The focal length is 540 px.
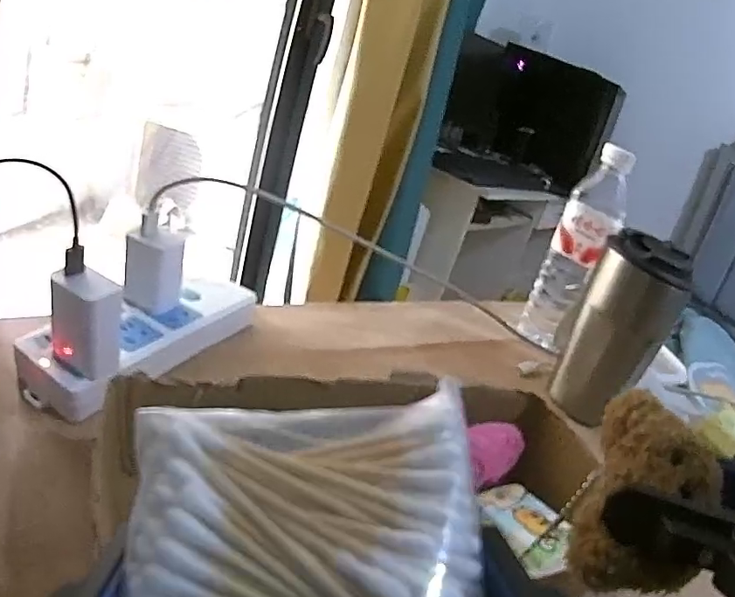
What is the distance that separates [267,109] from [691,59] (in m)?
1.66

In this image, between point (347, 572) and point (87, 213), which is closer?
point (347, 572)

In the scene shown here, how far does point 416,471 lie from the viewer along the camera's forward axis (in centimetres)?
10.4

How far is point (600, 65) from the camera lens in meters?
1.83

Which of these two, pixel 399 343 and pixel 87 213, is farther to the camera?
pixel 87 213

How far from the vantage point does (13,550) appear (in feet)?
0.65

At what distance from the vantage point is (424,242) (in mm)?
1365

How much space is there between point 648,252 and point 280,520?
15.93 inches

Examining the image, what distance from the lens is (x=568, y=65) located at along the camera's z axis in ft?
5.53

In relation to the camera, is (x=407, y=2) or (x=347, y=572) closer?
(x=347, y=572)

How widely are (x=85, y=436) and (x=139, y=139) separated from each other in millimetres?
1729

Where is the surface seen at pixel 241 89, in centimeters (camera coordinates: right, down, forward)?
(-36.6, -66.0, 154.6)

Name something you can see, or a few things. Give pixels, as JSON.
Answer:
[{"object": "cardboard box", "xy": [126, 437]}]

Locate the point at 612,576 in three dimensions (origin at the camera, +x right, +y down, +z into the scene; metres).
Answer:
(0.082, 0.084, 0.142)

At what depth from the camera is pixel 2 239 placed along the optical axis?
1755 mm

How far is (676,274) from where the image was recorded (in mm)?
379

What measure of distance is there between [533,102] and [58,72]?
5.302 ft

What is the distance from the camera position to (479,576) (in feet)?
0.31
